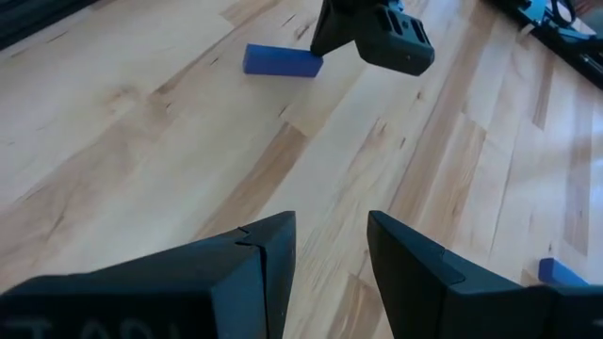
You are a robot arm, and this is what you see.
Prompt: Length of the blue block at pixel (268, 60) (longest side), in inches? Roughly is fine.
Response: 3 in

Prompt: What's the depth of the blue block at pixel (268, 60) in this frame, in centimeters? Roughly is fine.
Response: 29 cm

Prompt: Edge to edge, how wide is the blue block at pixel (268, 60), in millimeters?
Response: 25 mm

